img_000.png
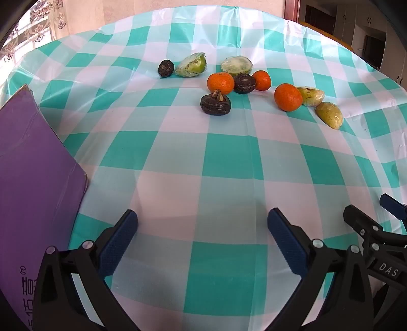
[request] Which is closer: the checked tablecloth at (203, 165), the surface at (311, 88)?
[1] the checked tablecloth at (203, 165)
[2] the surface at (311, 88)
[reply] 1
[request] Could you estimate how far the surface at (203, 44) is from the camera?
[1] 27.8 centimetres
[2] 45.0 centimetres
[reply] 1
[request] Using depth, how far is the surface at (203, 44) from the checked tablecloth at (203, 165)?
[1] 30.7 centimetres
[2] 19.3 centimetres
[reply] 1
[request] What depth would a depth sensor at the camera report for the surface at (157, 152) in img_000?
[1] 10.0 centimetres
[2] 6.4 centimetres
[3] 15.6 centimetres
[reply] 3
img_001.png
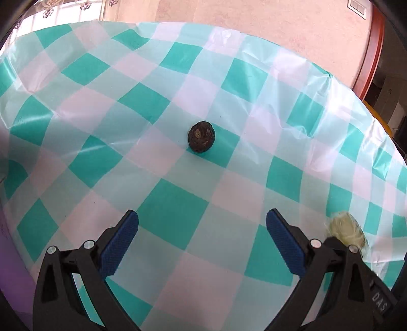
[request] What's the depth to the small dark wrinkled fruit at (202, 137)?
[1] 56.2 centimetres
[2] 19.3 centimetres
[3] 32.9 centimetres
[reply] 2
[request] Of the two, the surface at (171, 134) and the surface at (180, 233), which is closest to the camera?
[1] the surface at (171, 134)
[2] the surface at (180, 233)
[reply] 2
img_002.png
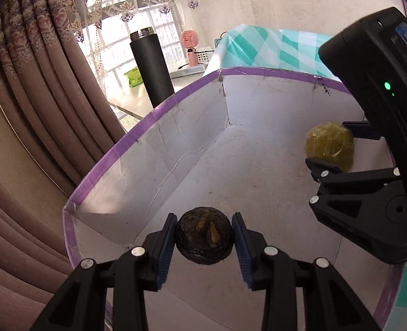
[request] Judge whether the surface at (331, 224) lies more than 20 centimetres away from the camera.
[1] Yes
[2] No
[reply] 2
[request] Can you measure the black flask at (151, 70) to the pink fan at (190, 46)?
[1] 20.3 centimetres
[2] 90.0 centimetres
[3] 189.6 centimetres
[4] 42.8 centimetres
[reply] 4
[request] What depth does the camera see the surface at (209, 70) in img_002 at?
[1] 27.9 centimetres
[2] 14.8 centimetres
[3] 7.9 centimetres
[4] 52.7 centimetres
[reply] 1
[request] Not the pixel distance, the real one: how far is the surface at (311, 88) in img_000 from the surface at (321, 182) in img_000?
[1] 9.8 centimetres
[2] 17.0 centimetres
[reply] 2
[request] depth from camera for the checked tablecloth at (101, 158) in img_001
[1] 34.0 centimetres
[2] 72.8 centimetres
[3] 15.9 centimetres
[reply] 3
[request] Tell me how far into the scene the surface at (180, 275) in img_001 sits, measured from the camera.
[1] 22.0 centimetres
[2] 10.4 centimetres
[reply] 2
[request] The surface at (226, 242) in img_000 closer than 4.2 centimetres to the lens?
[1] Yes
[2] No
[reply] 2
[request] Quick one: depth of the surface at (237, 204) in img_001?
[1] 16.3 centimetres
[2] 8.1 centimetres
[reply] 1
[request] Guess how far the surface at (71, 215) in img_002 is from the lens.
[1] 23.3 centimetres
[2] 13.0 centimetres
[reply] 2
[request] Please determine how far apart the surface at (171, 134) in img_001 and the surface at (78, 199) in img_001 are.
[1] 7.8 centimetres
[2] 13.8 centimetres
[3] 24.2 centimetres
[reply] 2
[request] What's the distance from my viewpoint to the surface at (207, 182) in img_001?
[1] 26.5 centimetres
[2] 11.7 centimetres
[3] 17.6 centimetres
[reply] 3
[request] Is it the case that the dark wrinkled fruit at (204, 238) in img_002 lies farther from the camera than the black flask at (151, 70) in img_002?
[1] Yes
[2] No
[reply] 2
